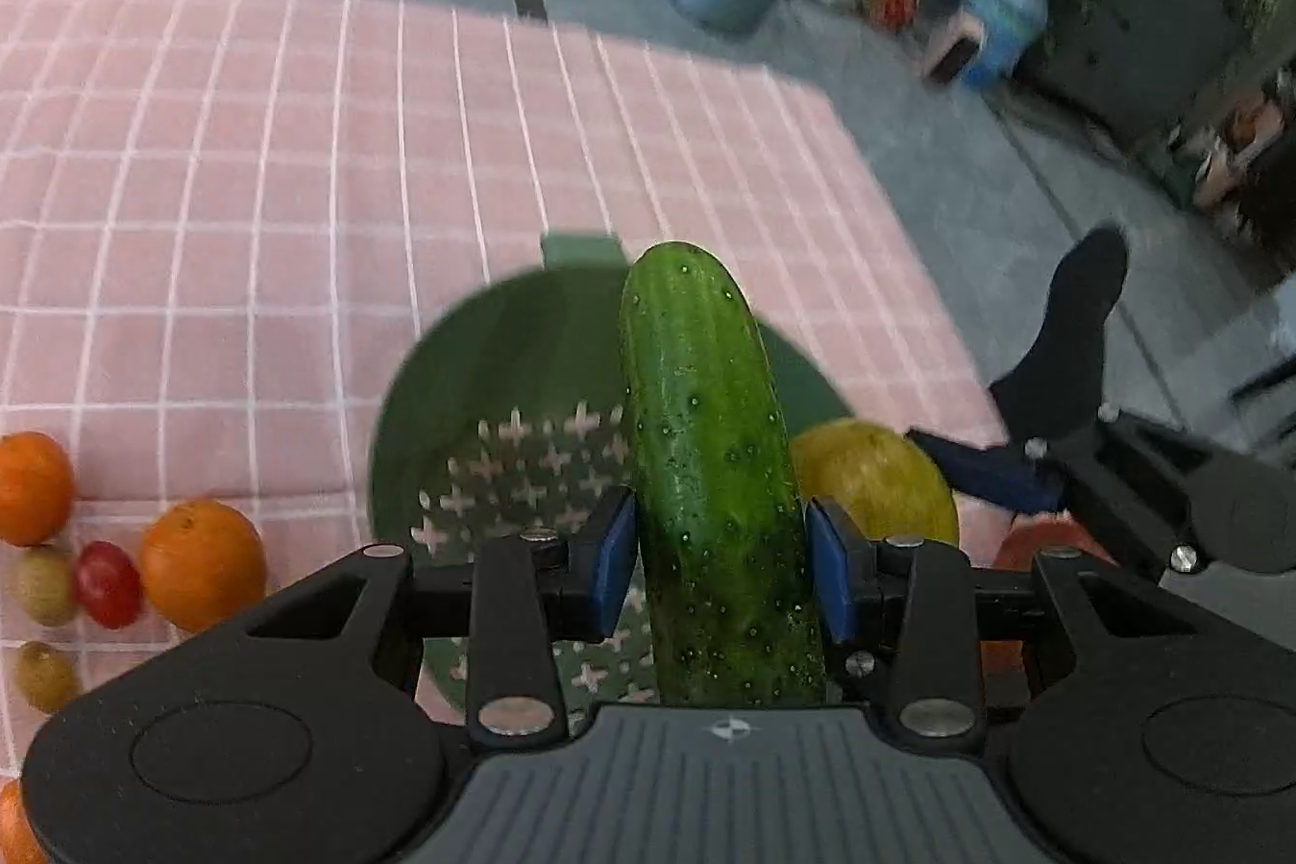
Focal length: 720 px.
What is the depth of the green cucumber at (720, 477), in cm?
15.0
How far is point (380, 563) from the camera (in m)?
0.087
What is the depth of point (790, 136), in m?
0.541
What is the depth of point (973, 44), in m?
1.840
